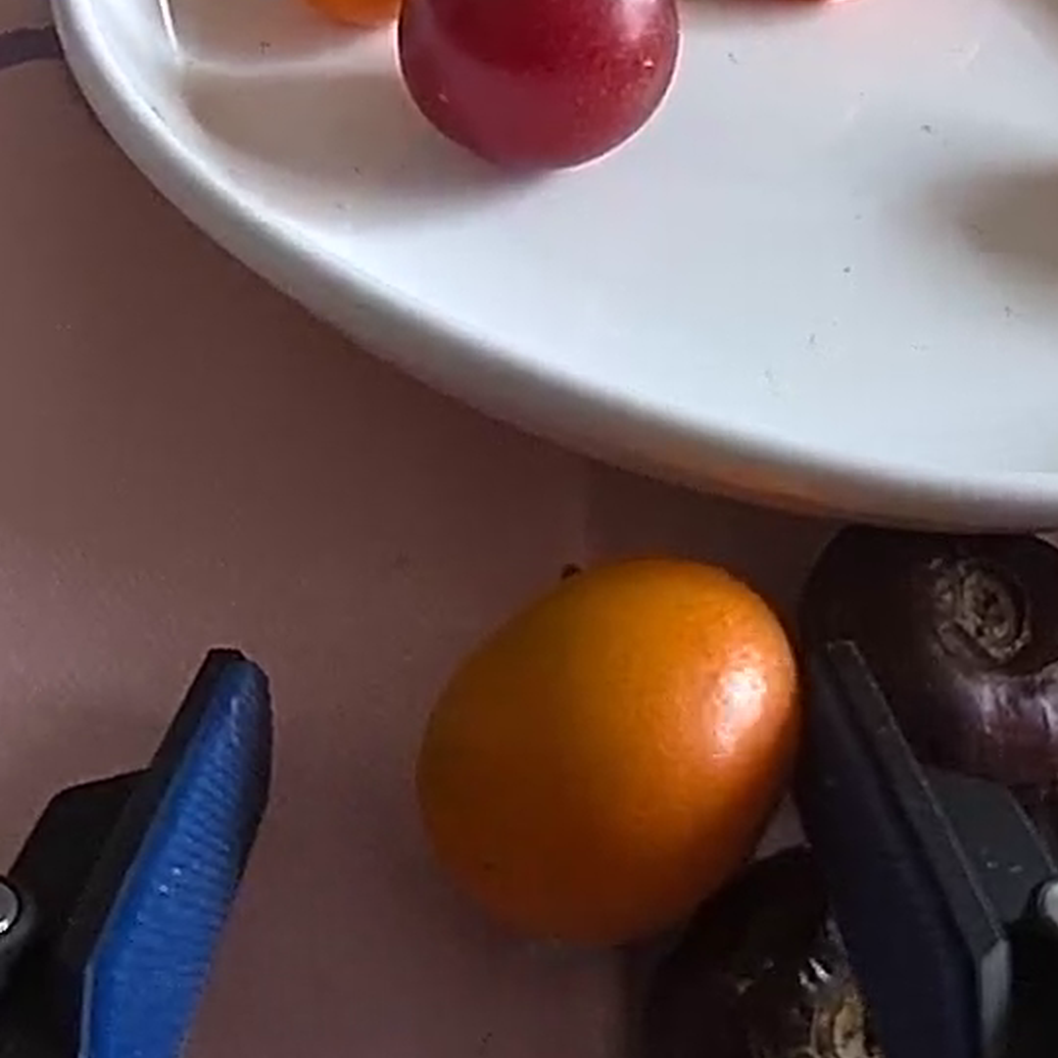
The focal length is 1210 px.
Is the dark chestnut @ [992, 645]'s center x pixel coordinate less than the small orange fruit @ [612, 751]'s?
Answer:
No
If something is placed just left of the small orange fruit @ [612, 751] in the picture, is it on the side of the small orange fruit @ [612, 751] that faces the dark chestnut?
Answer:
No
